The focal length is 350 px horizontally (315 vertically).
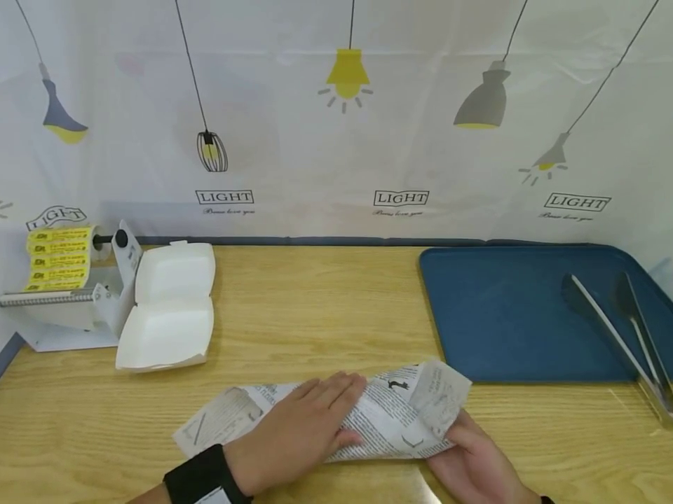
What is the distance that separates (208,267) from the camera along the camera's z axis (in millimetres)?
574

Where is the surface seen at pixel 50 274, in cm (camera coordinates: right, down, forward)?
(-40.6, 3.6, 48.1)

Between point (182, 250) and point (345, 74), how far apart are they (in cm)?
39.9

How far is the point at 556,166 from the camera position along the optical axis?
54.8cm

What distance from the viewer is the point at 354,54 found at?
41.4 cm

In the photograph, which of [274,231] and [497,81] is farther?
[274,231]

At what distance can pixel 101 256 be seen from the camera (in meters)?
0.54

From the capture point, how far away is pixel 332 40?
401mm

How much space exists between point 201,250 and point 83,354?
23.9 cm

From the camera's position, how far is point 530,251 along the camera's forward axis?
66.1cm

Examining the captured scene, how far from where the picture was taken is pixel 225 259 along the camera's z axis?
0.64 metres

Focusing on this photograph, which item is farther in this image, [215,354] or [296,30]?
[215,354]

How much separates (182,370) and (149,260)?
0.21 meters

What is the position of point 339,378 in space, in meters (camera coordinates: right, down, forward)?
(0.003, 0.177, 0.443)

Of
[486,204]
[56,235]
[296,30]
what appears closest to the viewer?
[296,30]

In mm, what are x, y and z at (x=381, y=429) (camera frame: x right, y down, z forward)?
(49, 215, 386)

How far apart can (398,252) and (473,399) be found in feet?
0.95

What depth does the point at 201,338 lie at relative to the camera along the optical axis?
0.48 metres

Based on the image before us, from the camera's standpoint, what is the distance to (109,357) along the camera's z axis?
49.8 cm

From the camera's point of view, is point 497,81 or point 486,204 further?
point 486,204

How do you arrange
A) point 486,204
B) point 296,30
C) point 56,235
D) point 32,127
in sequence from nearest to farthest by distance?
point 296,30, point 32,127, point 56,235, point 486,204

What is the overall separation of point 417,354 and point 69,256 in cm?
52.5

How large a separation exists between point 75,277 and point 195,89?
1.086ft
